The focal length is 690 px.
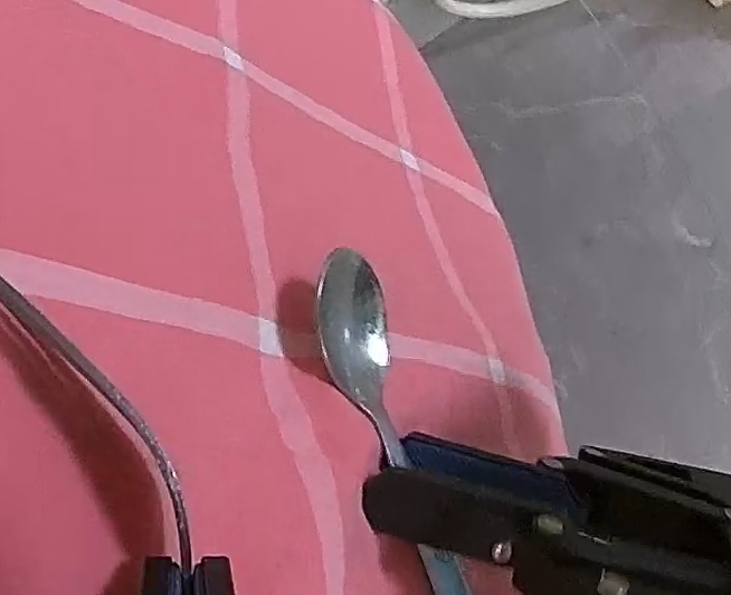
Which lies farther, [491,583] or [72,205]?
[491,583]

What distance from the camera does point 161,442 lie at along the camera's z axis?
5.43 inches

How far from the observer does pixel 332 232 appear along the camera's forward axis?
0.759ft

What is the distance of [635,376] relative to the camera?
0.677 m

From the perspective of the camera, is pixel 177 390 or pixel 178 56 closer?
pixel 177 390

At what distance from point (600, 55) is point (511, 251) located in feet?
1.738

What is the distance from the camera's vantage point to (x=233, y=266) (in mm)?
186

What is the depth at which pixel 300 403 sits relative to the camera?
6.98 inches

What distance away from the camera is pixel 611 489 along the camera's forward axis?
19.2 centimetres

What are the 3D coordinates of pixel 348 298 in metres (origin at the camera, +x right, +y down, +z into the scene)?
(-0.005, 0.000, 0.191)

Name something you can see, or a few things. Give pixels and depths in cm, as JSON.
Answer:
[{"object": "spoon", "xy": [355, 317], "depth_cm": 19.1}, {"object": "fork", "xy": [107, 390], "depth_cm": 12.8}]

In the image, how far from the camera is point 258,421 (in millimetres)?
163

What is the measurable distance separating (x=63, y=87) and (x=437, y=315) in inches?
5.84

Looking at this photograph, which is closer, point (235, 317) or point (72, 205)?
point (72, 205)

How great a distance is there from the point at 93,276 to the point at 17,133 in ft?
0.134

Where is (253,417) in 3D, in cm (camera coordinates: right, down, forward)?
(-2.7, 2.9, 16.2)

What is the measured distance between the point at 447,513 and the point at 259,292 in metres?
0.078

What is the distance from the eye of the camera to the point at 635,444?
2.170 ft
